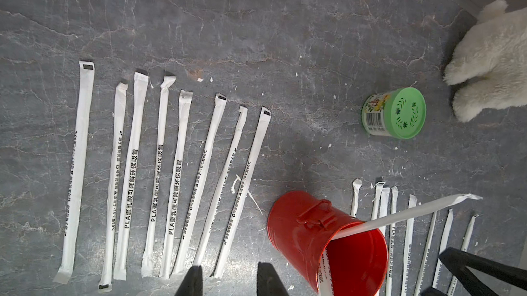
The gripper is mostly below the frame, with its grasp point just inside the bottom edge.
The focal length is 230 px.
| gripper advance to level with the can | 0.13 m |
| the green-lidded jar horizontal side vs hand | right |
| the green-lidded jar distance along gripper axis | 0.24 m |
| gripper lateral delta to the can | right by 0.08 m |
